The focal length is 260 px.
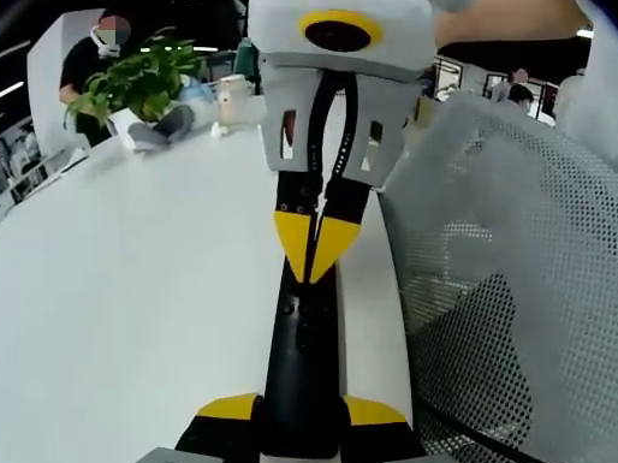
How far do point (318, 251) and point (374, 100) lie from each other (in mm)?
94

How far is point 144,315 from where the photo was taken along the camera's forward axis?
0.521 ft

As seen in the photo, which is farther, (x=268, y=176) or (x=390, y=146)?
(x=268, y=176)

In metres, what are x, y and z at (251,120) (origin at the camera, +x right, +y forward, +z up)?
(-0.160, 0.674, 0.324)

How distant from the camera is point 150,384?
0.116 metres

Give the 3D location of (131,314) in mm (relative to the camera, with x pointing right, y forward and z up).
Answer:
(-142, 159, -60)

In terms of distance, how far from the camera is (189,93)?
0.563 m

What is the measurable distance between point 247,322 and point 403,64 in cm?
17.5

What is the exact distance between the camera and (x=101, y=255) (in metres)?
0.216

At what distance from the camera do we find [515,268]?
0.110 m

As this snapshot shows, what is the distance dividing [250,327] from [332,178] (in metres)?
0.108

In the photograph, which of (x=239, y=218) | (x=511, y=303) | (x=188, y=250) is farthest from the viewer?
(x=239, y=218)

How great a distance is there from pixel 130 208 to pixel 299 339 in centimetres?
30.7

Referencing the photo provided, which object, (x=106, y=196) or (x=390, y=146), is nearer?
(x=390, y=146)

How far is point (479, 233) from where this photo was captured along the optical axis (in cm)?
14.5

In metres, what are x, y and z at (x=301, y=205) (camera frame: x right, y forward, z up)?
(-0.004, 0.149, 0.016)

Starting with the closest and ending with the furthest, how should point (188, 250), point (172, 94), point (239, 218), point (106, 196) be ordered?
point (188, 250)
point (239, 218)
point (106, 196)
point (172, 94)

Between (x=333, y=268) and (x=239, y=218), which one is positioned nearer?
(x=333, y=268)

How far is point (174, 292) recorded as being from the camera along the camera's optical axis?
17.9 centimetres

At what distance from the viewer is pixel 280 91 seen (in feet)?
0.389

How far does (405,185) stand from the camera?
0.815ft

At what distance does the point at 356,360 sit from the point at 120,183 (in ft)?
1.588

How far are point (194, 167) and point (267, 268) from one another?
0.285m
